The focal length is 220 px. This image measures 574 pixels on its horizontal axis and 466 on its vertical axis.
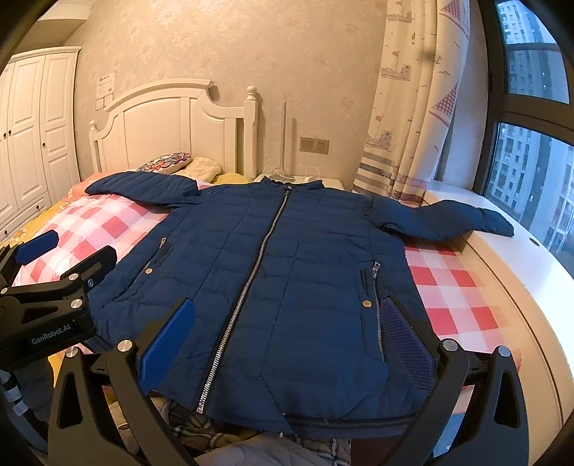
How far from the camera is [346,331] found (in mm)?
238

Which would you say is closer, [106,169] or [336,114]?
[336,114]

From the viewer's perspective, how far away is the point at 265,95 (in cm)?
111.3

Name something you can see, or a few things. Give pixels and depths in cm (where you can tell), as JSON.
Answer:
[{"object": "white wardrobe", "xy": [32, 129]}, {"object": "white window ledge", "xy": [520, 272]}, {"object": "silver zipper", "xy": [241, 298], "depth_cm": 28.1}]

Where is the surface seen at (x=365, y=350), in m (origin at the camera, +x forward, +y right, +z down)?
(0.215, 0.087, 0.128)

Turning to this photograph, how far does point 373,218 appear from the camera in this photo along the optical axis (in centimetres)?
47.8

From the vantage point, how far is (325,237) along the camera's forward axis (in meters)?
0.414

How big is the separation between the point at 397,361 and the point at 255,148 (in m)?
1.297

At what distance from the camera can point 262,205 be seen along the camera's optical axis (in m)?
0.547

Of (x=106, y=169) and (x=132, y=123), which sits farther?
(x=106, y=169)

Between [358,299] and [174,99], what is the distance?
1.521m

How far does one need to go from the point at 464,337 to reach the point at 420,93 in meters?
0.679

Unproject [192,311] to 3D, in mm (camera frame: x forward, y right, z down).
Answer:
(103, -50, 39)

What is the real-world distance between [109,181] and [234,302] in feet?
2.107

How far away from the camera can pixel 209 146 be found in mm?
1260

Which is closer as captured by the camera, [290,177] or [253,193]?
[253,193]

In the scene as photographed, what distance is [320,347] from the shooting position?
0.721ft

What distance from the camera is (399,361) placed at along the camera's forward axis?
19.8 centimetres
